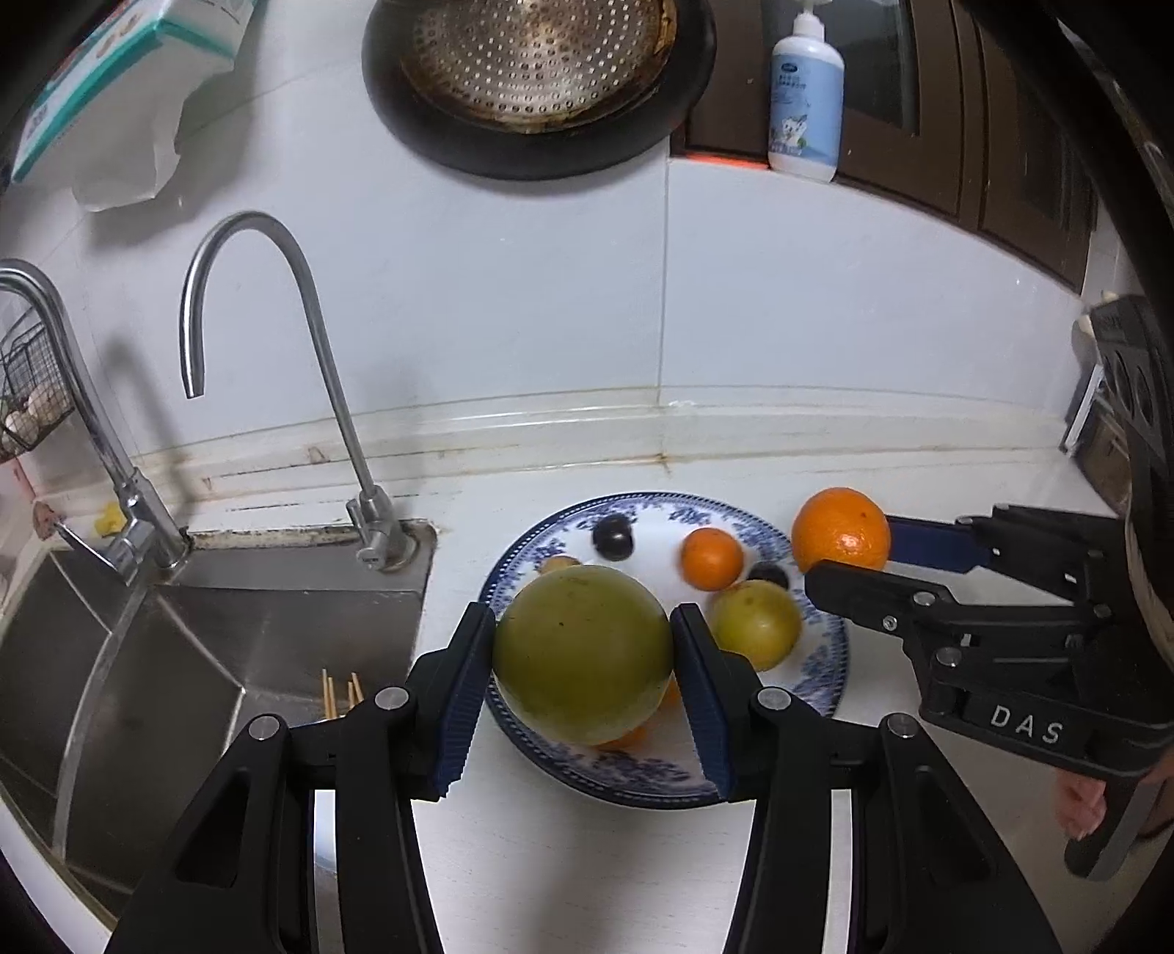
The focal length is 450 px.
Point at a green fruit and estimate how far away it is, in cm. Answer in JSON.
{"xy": [585, 641], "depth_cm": 9.5}
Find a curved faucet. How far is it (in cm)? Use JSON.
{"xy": [389, 548], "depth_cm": 30.9}
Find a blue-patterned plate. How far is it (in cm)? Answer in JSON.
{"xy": [658, 773], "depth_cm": 17.9}
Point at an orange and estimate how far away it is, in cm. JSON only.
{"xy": [841, 525], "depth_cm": 14.0}
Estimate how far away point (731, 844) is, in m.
0.153
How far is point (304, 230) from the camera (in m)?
0.243
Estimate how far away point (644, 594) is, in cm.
10.9
